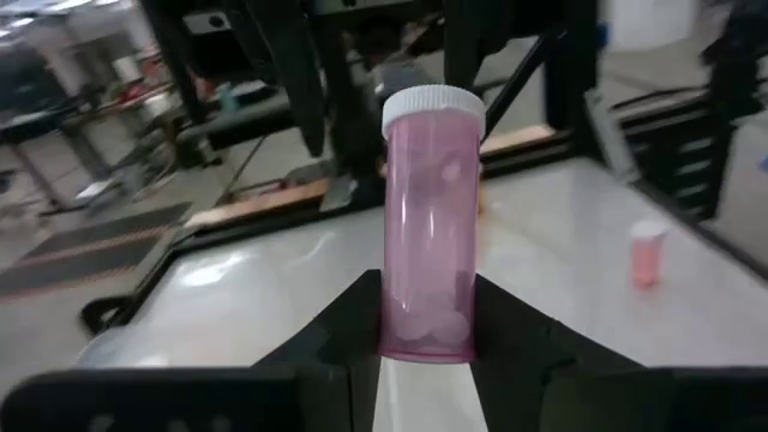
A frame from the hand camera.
If something is placed just left of the white cap at (x=649, y=228) in the picture, is it on the side of the white cap at (x=649, y=228) that faces the pinkish bottle at (x=433, y=126)? -> Yes
Suppose a cable pulls the white cap at (x=649, y=228) and the pinkish bottle at (x=433, y=126) toward the lens at the same speed. Does the pinkish bottle at (x=433, y=126) arrive first? -> Yes
With zero at the image's left edge, would a horizontal ruler reading at the white cap at (x=649, y=228) exceed one at the pinkish bottle at (x=433, y=126)? -> Yes
